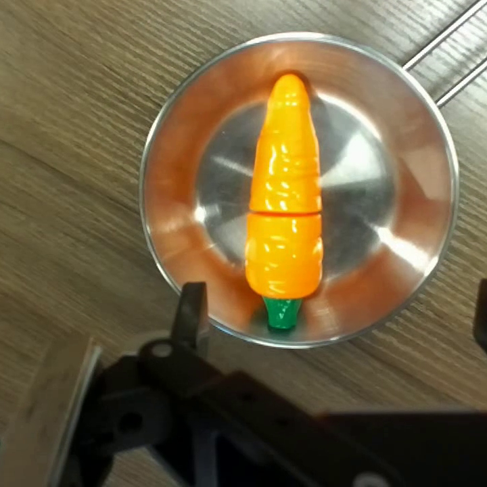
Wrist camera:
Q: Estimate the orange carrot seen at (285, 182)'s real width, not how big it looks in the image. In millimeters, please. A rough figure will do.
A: approx. 30 mm
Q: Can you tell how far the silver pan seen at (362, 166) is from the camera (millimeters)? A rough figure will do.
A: approx. 228 mm
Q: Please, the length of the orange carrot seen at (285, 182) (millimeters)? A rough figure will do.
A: approx. 110 mm
